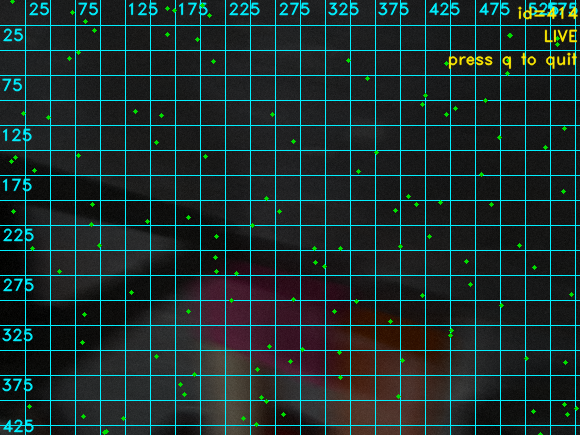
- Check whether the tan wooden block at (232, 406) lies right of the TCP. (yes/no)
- no
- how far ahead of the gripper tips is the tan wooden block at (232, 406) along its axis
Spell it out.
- twenty-five millimetres
